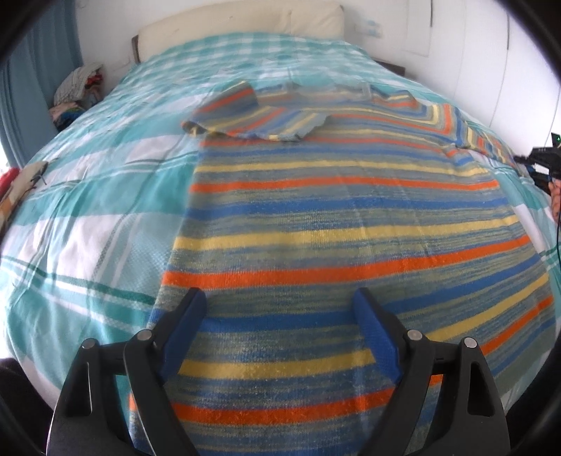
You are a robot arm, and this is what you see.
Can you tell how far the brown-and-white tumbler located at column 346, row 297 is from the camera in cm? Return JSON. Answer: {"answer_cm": null}
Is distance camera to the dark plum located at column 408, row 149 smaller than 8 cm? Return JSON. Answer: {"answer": null}
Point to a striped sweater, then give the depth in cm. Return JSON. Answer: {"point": [344, 218], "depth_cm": 14.1}
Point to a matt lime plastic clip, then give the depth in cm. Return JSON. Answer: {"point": null, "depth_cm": null}
